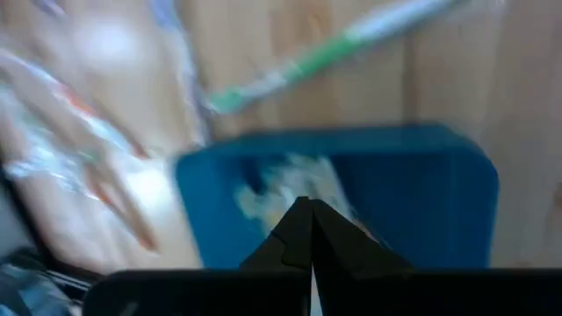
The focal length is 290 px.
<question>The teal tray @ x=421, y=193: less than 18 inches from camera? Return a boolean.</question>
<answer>true</answer>
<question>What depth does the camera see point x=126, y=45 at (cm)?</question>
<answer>about 24.8 centimeters</answer>
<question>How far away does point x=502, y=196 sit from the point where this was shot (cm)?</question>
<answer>about 18.3 centimeters</answer>
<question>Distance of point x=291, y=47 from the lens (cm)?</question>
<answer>about 19.7 centimeters</answer>
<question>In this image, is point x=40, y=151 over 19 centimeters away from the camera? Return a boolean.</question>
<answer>true</answer>
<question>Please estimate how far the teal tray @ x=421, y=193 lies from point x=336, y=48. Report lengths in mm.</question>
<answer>about 116 millimeters</answer>
